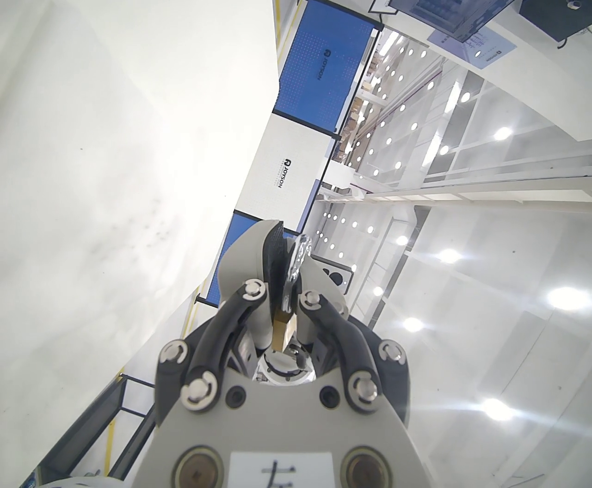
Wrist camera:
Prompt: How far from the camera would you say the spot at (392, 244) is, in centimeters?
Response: Somewhere near 958.2 centimeters.

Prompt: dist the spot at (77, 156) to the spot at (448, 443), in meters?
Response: Roughly 9.552 meters.

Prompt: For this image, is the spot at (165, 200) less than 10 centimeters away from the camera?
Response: No.

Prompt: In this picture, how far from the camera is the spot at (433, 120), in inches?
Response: Depth: 307.7 inches.

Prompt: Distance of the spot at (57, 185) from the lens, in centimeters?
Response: 11.9 centimeters from the camera.

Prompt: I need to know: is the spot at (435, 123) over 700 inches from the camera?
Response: No.

